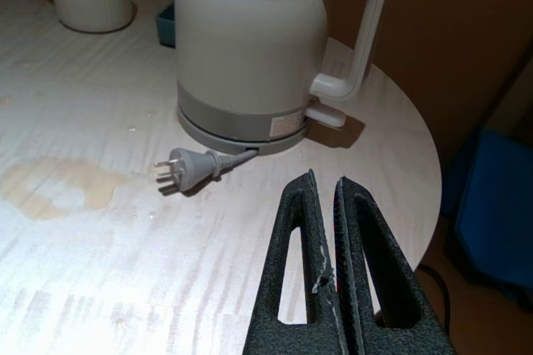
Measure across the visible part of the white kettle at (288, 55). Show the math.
Real span ≈ 16.9 cm
Edges: (177, 55), (369, 55)
Apparent span = 369 - 177 = 192 px
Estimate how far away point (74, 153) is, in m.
0.408
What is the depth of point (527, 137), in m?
0.829
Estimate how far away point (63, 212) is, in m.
0.360
